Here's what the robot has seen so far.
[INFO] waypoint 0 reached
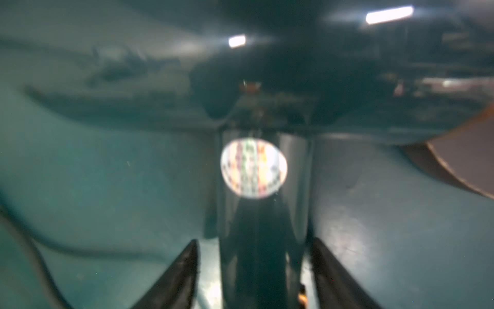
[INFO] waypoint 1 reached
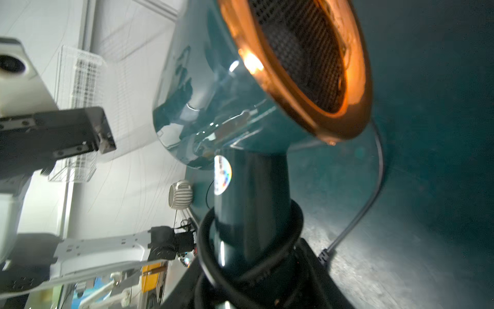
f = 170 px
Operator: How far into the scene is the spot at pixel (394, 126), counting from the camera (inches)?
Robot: 7.9 in
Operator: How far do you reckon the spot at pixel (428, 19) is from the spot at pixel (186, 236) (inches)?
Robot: 28.2 in
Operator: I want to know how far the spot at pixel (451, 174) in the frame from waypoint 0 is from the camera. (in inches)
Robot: 2.9 in
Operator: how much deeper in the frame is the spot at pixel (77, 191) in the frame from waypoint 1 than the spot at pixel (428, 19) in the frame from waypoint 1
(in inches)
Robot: 18.4 in
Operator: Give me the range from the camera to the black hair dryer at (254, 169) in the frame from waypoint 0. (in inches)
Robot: 1.9 in
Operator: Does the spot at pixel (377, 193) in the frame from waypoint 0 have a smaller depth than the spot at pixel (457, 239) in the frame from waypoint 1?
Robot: yes
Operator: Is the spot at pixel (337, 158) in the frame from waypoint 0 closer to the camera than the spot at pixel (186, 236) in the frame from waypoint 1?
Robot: yes
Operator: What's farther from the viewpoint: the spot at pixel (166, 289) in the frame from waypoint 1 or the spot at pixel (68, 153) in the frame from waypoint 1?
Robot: the spot at pixel (166, 289) in the frame from waypoint 1
